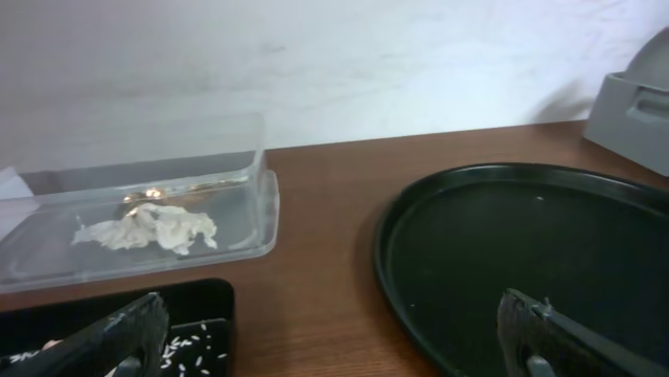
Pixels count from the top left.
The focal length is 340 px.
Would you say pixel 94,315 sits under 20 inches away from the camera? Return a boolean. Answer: True
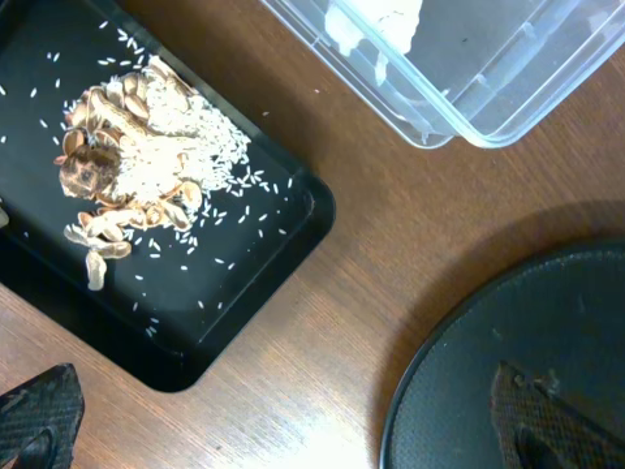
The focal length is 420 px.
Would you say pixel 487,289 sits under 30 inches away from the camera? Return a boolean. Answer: True
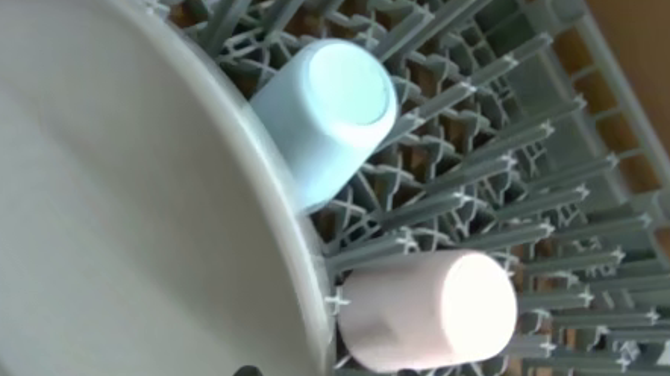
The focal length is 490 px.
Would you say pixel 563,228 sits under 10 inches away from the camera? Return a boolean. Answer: False
